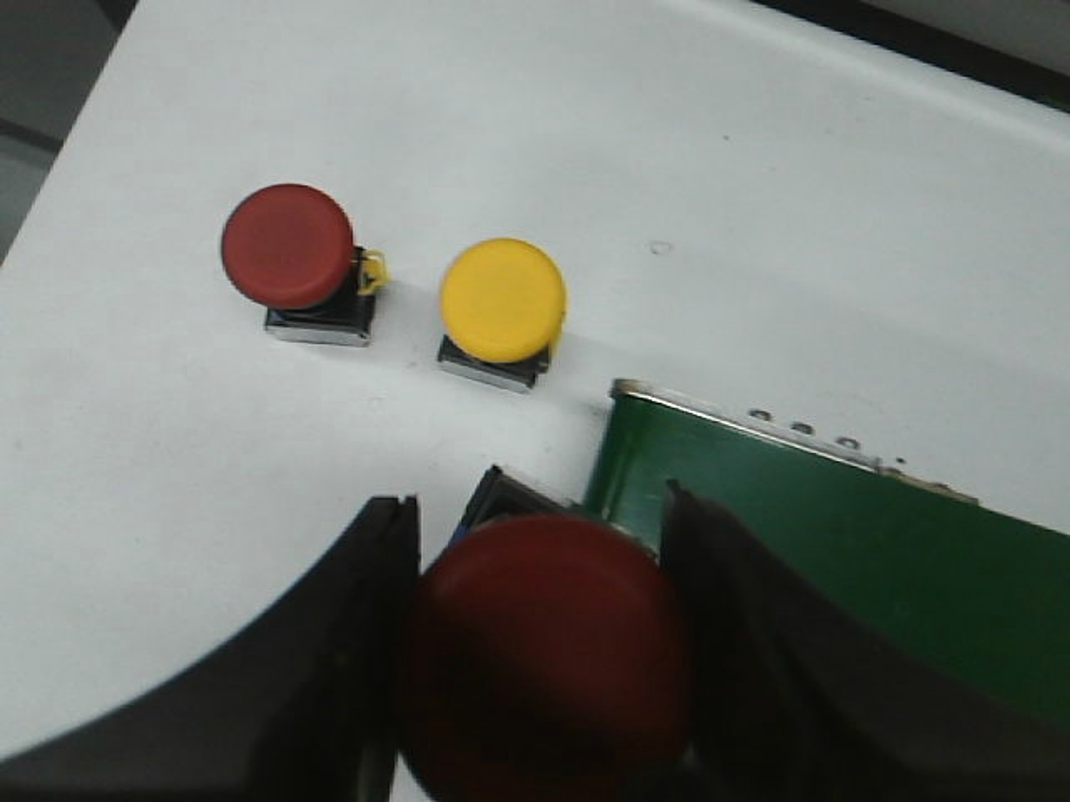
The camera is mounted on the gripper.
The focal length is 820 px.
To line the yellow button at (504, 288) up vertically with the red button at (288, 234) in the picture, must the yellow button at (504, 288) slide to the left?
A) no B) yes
B)
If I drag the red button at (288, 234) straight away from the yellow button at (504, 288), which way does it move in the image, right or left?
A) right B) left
B)
